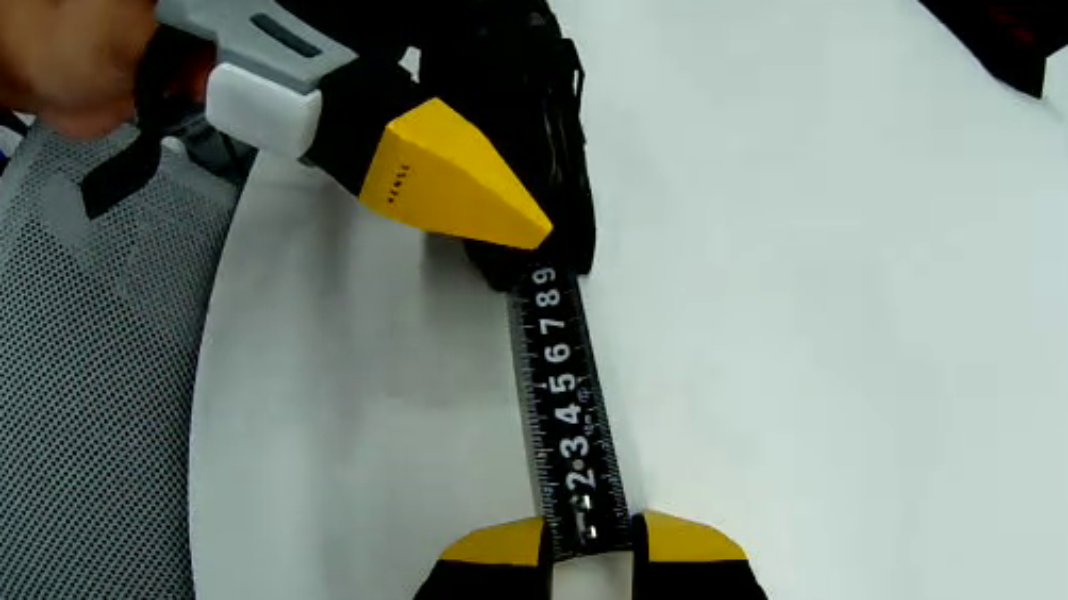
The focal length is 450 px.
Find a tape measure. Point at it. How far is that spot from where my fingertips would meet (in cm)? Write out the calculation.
Where the fingertips would meet: pixel (608, 497), depth: about 12.5 cm
Tape measure: pixel (586, 515), depth: about 10.5 cm
Ahead = object depth - fingertip depth = 10.5 - 12.5 = -2.0 cm
Right of the fingertips: about -0.6 cm
Down from the fingertips: about -0.4 cm
Straight-line distance = sqrt(ahead^2 + right^2 + down^2) = sqrt((-2.0)^2 + (-0.6)^2 + (-0.4)^2) = 2.1 cm
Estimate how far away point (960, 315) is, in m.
0.141
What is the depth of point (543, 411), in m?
0.119
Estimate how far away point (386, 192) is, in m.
0.111
